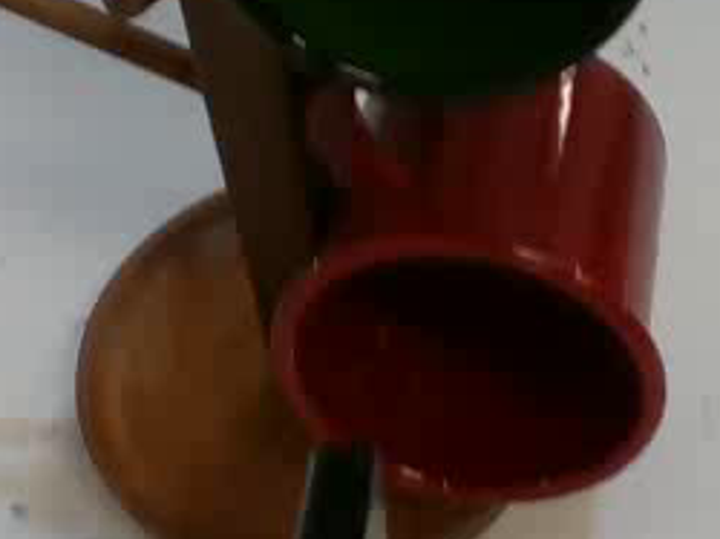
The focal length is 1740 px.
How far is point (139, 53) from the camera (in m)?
0.426
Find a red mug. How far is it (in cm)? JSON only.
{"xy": [465, 330], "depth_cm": 49.8}
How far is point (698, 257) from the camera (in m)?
0.560
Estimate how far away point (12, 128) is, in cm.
62.3
